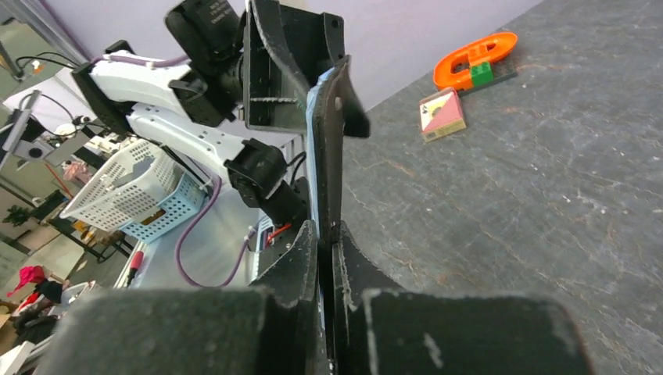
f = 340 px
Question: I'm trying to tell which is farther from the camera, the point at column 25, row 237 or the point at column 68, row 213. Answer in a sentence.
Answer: For the point at column 25, row 237 versus the point at column 68, row 213, the deeper object is the point at column 25, row 237.

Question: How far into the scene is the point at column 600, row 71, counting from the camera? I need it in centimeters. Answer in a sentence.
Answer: The point at column 600, row 71 appears at a camera distance of 44.1 cm.

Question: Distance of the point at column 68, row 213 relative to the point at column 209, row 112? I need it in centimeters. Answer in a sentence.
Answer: The straight-line distance between the point at column 209, row 112 and the point at column 68, row 213 is 64.3 cm.

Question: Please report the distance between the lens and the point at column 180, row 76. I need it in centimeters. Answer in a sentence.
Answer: Measured from the camera, the point at column 180, row 76 is 40.4 cm away.

